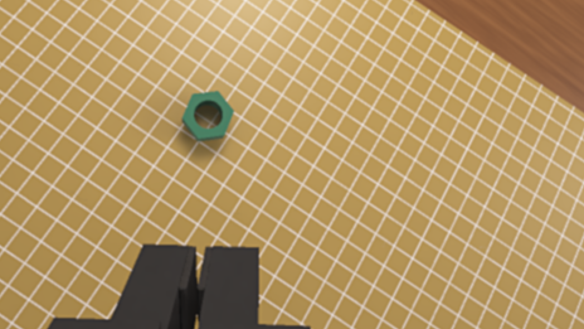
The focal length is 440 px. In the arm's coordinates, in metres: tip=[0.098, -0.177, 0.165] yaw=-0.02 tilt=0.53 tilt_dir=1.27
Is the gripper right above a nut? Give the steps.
Nut: at (208, 101)
Going straight down, the gripper lands at: (193, 243)
Error right in the image ≈ 0.004 m
Error up in the image ≈ 0.078 m
Image right, in the arm's axes = (cos(yaw), sin(yaw)) = (cos(-0.02), sin(-0.02)) = (1.000, -0.020)
Image up, in the arm's axes = (-sin(yaw), cos(yaw)) = (0.020, 1.000)
Move = error right · image right + error up · image up = 0.004 · (1.000, -0.020) + 0.078 · (0.020, 1.000) = (0.006, 0.078) m
Goal = tip + move = (0.098, -0.177) + (0.006, 0.078) = (0.104, -0.099) m
Length of the move = √(0.006² + 0.078²) = 0.078 m
Lined up (within 0.02 m)? 0.078 ≥ 0.02, so no
